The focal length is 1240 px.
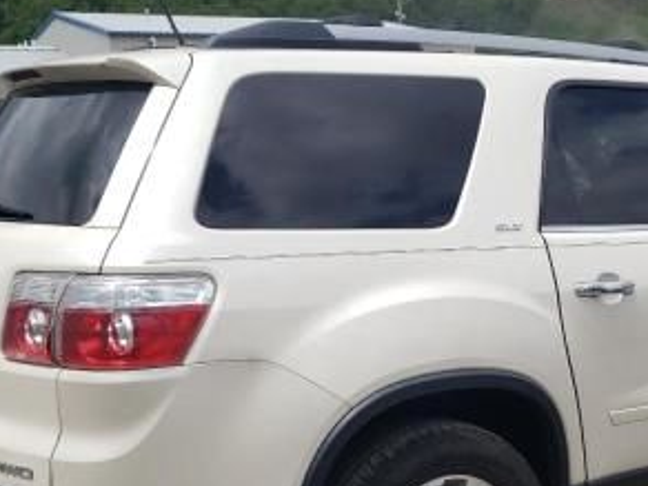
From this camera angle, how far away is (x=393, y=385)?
10.6ft

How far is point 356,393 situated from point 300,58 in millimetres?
934

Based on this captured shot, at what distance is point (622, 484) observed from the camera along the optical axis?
3.80 m

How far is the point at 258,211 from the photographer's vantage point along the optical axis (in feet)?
10.5

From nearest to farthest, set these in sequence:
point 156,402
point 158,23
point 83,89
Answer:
point 156,402 < point 83,89 < point 158,23

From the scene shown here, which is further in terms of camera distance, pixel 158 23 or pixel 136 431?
pixel 158 23

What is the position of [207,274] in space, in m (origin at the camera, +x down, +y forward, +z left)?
(0.08, 3.07, 0.28)

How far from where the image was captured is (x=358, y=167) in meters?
3.41

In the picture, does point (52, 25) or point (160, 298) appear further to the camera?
point (52, 25)

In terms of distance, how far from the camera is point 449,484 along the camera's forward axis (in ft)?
11.1

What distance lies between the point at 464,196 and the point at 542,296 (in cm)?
37

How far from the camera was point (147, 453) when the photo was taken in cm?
299

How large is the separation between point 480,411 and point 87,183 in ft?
4.13

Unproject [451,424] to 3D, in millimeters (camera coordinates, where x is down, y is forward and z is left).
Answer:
(499, 3375, -348)

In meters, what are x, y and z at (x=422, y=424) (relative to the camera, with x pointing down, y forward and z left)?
(0.49, 3.33, -0.27)

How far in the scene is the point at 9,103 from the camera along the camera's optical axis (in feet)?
13.3

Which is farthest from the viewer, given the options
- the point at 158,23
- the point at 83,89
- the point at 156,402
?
the point at 158,23

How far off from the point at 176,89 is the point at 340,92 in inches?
17.9

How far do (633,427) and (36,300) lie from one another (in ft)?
5.98

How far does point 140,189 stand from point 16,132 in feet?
2.92

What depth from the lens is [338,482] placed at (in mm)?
3203

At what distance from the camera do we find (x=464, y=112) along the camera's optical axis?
12.0 ft
